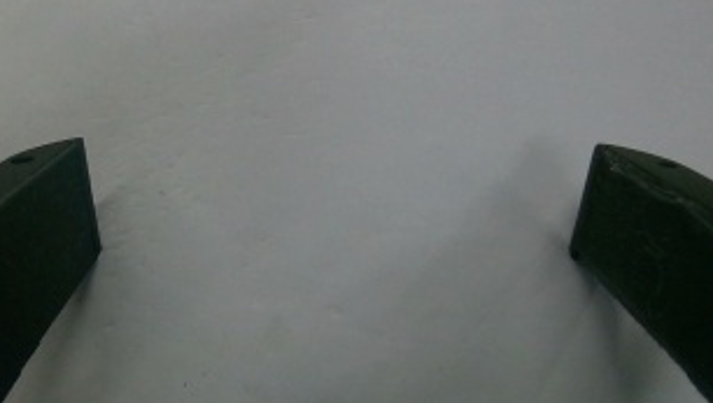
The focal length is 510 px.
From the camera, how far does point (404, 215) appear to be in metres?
0.10

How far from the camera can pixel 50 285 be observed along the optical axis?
70mm

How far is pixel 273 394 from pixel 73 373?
3.5cm

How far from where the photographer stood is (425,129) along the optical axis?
0.11 metres

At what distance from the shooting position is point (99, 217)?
3.73 inches

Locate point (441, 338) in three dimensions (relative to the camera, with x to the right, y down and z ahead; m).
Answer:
(0.015, 0.025, 0.095)

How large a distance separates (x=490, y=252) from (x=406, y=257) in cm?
1.7

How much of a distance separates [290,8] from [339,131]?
36mm

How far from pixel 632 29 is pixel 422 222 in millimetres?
77

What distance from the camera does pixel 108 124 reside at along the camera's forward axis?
0.334 ft

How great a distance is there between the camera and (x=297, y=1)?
12.0cm

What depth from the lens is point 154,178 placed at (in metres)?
0.10

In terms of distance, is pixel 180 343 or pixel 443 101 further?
pixel 443 101

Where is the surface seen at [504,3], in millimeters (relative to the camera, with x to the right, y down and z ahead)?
(37, -49, 128)

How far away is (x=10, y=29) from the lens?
0.11 metres

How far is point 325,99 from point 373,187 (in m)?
0.02

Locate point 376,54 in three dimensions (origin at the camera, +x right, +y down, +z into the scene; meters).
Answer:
(0.004, -0.034, 0.117)

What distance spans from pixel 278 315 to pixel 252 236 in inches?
0.63

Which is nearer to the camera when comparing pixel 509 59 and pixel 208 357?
pixel 208 357

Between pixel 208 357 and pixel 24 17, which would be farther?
pixel 24 17

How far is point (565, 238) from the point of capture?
10.5 cm
